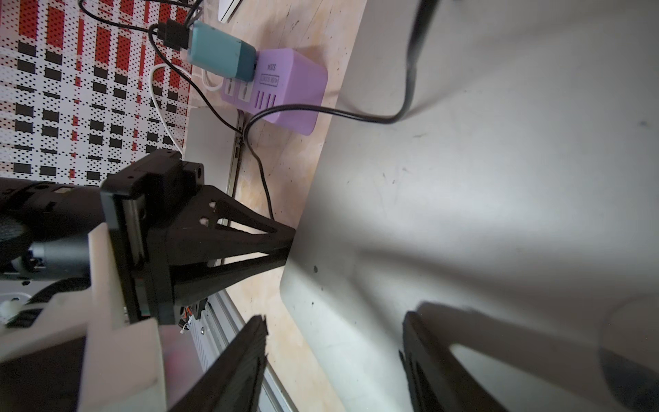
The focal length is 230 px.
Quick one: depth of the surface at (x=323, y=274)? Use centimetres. The surface at (x=323, y=274) is at a depth of 14.2 centimetres.
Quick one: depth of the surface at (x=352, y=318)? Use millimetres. In this image, the depth of the surface at (x=352, y=318) is roughly 123 millimetres.
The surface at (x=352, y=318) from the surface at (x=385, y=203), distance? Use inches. Between the surface at (x=352, y=318) and the surface at (x=385, y=203), the distance is 2.4 inches.
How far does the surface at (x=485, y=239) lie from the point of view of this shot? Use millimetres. The estimated depth of the surface at (x=485, y=239) from the camera is 78 millimetres.
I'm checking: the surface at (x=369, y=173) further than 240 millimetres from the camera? No.
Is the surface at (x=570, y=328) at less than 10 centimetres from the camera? Yes.
